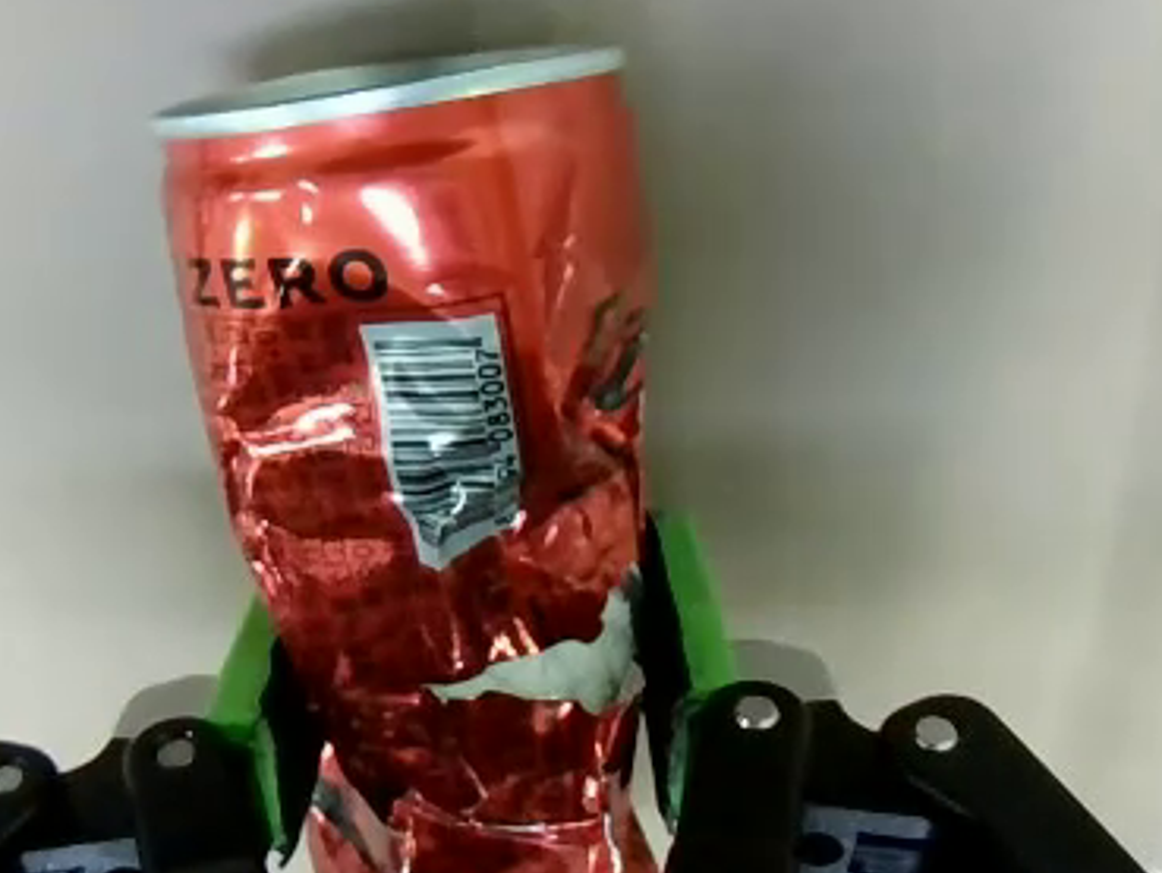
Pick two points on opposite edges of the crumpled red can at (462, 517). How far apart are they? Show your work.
Physical span ≈ 4.4 cm
Opposite edges: (239, 547), (642, 493)
Apparent span = √((642 - 239)² + (547 - 493)²) = 407 px
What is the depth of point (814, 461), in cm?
15.8
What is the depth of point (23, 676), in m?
0.181
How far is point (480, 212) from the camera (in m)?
0.104
